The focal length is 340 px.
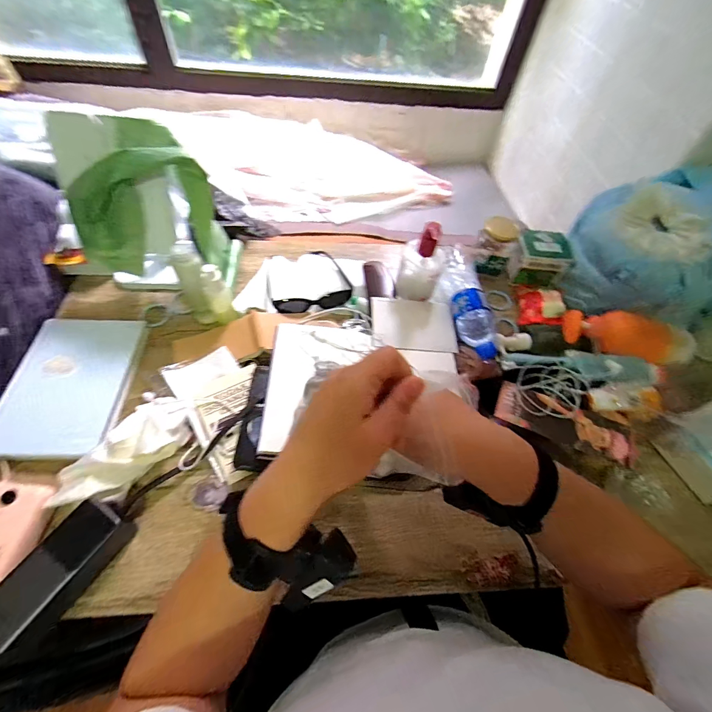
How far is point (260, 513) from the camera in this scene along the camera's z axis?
0.823 ft

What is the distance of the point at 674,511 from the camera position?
459 millimetres

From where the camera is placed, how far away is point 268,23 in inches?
77.93

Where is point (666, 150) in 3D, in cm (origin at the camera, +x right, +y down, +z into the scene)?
(55.5, -36.6, 61.4)

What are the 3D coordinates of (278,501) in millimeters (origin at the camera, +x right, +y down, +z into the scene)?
(-56, 105, 249)

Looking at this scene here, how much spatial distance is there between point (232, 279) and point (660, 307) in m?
0.717

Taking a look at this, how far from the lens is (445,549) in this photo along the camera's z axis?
420 mm

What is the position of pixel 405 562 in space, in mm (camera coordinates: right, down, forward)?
(59, 246, 410)

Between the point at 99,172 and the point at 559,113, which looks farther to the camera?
the point at 559,113

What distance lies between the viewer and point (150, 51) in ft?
3.166

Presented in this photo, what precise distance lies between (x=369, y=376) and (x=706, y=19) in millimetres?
891

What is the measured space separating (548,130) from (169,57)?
3.567 ft

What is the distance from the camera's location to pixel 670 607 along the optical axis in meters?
0.266

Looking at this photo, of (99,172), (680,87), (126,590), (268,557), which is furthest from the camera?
(680,87)

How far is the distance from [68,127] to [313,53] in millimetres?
2405

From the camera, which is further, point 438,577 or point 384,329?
point 384,329

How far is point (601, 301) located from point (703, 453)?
269mm

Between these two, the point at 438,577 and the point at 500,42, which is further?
the point at 500,42

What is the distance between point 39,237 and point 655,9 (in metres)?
1.198

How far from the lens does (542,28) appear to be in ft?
3.110

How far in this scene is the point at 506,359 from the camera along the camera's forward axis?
0.551 m

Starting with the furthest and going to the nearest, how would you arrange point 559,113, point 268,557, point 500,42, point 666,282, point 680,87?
point 500,42, point 559,113, point 680,87, point 666,282, point 268,557

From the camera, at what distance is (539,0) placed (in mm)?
934
